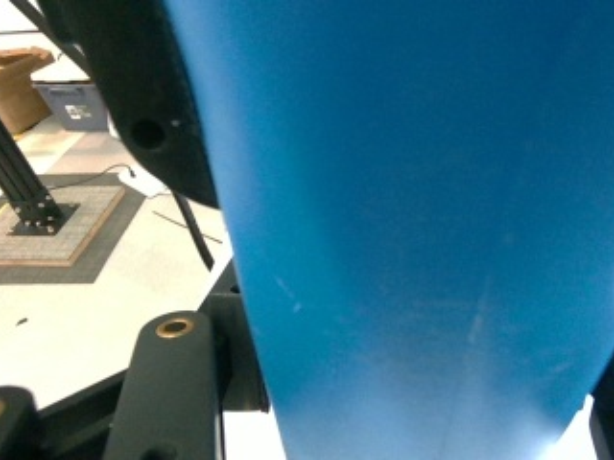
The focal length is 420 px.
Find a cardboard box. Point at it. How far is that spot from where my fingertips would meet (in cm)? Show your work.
Where the fingertips would meet: at (379, 253), depth ≈ 11.2 cm
Cardboard box: at (20, 108), depth ≈ 216.1 cm
Ahead = object depth − fingertip depth = 216.1 − 11.2 = 204.9 cm
Right of the fingertips ≈ -171.5 cm
Down from the fingertips ≈ -64.0 cm
Distance = √(ahead² + right² + down²) = √(204.9² + (-171.5)² + (-64.0)²) = 274.8 cm
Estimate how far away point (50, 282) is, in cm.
135.8
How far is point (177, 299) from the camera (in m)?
1.279
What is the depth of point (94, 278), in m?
1.364
